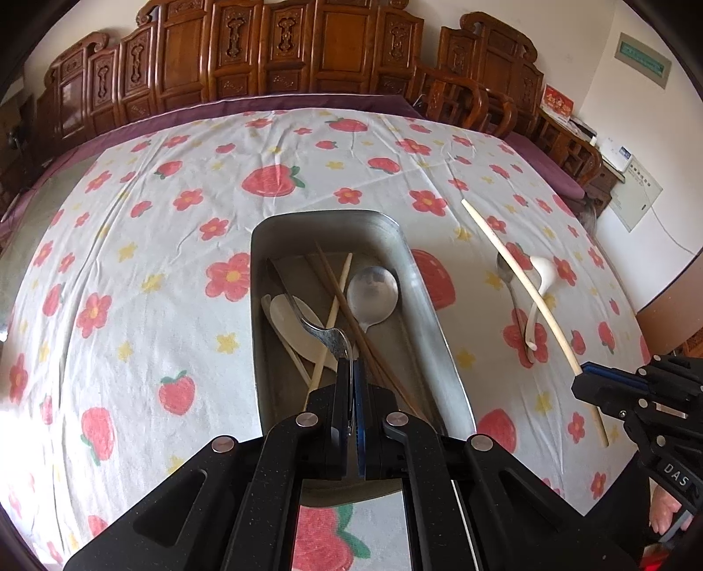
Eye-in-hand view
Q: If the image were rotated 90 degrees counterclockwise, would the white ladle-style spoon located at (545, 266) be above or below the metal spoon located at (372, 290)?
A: Above
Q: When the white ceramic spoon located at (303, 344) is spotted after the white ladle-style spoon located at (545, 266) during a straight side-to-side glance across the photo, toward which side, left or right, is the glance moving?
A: Left
